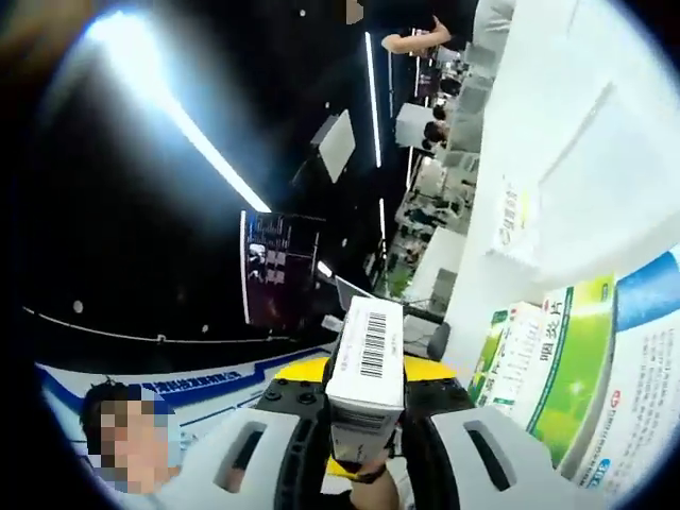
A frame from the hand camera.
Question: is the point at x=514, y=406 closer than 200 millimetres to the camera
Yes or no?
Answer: yes

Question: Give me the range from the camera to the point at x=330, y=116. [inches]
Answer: 118.6 inches

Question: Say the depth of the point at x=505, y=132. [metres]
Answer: 0.437 metres

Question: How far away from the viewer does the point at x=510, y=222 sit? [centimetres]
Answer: 21.6 centimetres

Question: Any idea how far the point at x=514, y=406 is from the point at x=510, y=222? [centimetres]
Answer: 19.3 centimetres

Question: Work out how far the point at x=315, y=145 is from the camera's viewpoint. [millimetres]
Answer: 2942 millimetres

